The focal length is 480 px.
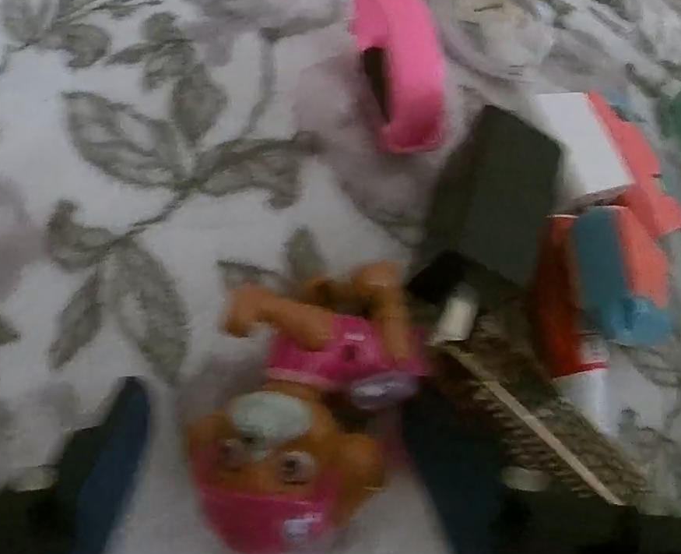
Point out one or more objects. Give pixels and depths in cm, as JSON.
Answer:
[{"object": "toy dog", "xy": [299, 453], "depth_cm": 10.0}]

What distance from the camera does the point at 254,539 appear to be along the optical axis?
0.309 ft

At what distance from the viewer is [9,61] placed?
0.146m

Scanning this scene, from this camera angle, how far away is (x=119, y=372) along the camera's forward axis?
12.3 cm

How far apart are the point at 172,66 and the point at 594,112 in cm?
16.9

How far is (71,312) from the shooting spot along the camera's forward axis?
124 mm

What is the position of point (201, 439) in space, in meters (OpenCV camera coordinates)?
(-0.032, 0.039, 0.106)

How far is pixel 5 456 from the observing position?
10.6 cm

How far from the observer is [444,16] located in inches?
7.18

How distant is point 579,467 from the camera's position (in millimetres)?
115

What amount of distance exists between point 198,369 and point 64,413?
0.041 m

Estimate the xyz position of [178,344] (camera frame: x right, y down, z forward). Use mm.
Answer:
(-46, 20, 129)

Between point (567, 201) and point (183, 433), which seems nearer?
point (183, 433)

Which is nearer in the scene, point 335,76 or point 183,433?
point 183,433

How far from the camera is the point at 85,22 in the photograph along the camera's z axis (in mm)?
160

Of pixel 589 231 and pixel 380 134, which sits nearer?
pixel 589 231

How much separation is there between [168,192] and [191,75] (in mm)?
51
